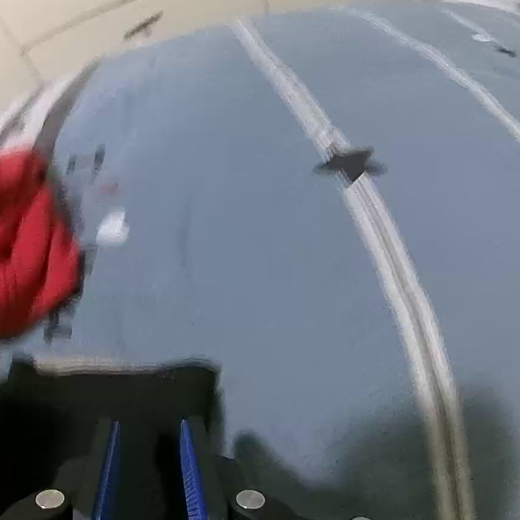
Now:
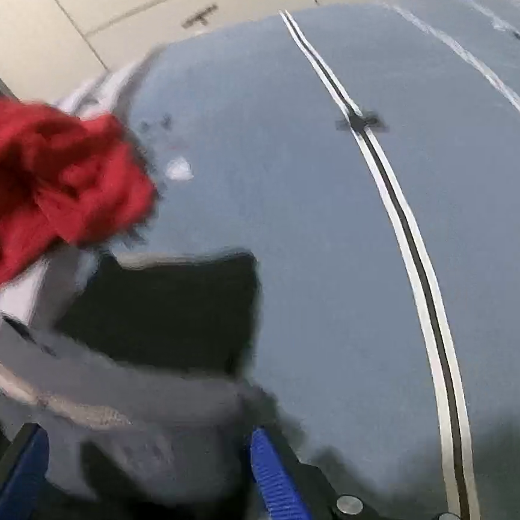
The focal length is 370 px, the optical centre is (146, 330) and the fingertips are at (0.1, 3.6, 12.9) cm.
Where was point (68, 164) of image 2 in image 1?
out of view
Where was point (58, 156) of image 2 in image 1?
out of view
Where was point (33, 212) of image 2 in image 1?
out of view
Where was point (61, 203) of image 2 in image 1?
out of view
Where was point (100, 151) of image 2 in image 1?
[13, 208]
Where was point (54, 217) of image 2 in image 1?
out of view
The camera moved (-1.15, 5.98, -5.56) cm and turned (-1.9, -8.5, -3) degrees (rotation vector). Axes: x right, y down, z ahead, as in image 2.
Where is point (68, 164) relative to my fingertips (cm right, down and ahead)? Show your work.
Match in image 1: out of view, so can't triangulate
Depth ≈ 29.1 cm
Right of the camera ≈ -6.7 cm
Down from the camera ≈ -14.3 cm
Offset = (right, down, depth) − fingertips = (-6.7, -14.3, 29.1) − (0.1, 3.6, 12.9) = (-6.8, -17.9, 16.2) cm
Between the fingers? no
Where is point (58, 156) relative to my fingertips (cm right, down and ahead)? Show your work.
Match in image 1: out of view, so can't triangulate
Depth ≈ 28.3 cm
Right of the camera ≈ -7.4 cm
Down from the camera ≈ -14.8 cm
Offset = (right, down, depth) − fingertips = (-7.4, -14.8, 28.3) − (0.1, 3.6, 12.9) = (-7.5, -18.4, 15.4) cm
Between the fingers? no
